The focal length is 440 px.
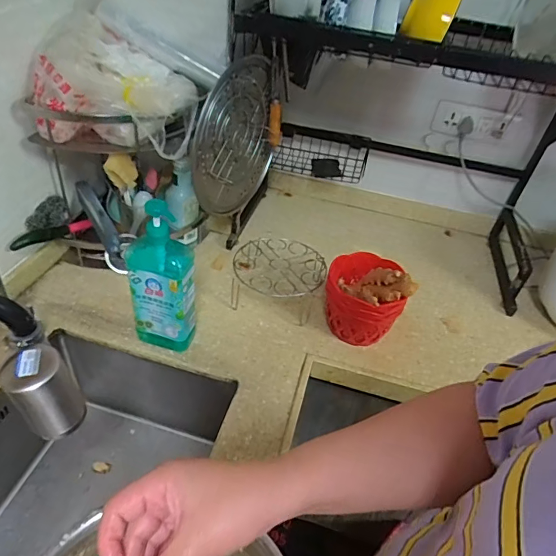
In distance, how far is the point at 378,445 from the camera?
1.226 ft

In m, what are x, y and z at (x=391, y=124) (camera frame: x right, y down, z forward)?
(0.276, -0.374, 1.064)

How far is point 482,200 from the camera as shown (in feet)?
3.589

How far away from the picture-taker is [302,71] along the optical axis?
905mm

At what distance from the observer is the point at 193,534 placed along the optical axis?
30.3cm

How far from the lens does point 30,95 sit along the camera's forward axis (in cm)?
70.8

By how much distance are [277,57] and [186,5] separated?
0.604ft

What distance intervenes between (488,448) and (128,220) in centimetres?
80.1

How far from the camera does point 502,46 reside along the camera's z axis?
804 millimetres

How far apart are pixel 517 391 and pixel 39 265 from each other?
850 mm

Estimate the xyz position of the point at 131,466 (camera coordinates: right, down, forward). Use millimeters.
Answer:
(-283, 365, 845)

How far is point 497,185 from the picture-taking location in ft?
3.501

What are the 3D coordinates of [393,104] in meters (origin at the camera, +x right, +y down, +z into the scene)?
(0.252, -0.378, 0.949)

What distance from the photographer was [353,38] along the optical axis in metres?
0.651

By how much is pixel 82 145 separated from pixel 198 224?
1.075ft

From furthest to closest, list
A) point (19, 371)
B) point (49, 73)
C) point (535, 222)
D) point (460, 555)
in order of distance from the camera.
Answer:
1. point (535, 222)
2. point (49, 73)
3. point (19, 371)
4. point (460, 555)

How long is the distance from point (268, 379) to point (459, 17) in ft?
2.349

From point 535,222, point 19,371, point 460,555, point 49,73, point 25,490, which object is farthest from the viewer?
point 535,222

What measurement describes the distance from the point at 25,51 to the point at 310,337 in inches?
27.16

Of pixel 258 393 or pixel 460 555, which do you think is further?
pixel 258 393

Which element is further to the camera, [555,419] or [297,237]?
[297,237]

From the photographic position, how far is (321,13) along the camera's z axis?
68.1cm

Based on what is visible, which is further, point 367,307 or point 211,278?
point 211,278
